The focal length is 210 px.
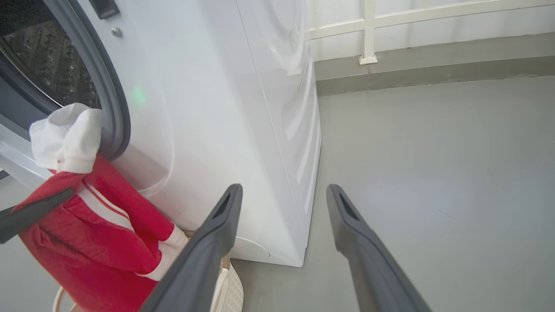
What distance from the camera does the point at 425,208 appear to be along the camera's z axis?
490mm

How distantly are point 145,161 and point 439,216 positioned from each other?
23.31 inches

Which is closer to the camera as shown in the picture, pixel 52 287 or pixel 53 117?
pixel 53 117

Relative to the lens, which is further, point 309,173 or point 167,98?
point 309,173

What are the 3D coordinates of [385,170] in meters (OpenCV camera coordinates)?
(0.311, -0.007, 0.605)

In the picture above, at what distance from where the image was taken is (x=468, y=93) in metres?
0.778

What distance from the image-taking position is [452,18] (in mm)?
921

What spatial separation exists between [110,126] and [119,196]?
0.105 metres

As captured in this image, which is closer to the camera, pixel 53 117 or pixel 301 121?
pixel 53 117

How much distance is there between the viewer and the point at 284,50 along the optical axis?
0.309 metres

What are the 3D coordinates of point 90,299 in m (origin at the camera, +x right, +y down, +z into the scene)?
(-0.247, 0.169, 0.273)

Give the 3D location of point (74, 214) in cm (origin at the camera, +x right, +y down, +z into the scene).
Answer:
(-25.4, 5.4, 26.2)

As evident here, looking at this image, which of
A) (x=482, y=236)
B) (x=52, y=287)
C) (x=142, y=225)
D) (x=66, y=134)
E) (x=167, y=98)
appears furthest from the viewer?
(x=52, y=287)

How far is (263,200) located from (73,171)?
0.787 ft

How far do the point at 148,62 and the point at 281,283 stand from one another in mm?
436

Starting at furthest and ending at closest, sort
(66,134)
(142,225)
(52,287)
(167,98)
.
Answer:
(52,287) > (142,225) > (66,134) > (167,98)

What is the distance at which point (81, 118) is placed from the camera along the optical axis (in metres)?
0.263

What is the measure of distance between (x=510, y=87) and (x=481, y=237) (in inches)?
28.43

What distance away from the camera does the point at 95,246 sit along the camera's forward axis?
0.275 metres

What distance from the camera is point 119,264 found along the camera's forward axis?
0.295 m

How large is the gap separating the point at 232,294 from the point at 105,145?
30.7 cm

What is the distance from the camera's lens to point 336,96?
102.0 centimetres

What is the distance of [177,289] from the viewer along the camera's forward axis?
0.059 metres
